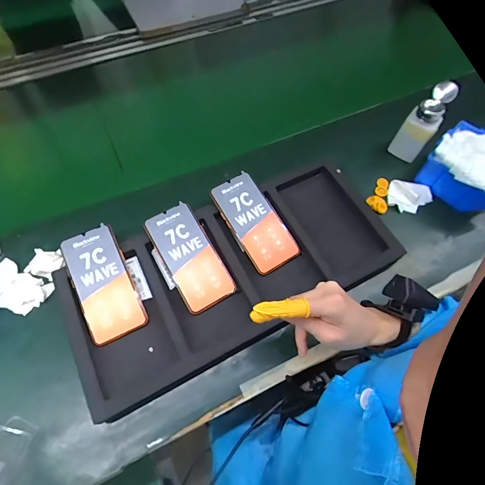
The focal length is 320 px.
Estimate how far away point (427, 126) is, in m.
0.533
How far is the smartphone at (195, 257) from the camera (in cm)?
48.7
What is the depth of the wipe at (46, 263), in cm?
48.6
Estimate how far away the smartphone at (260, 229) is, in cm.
51.3
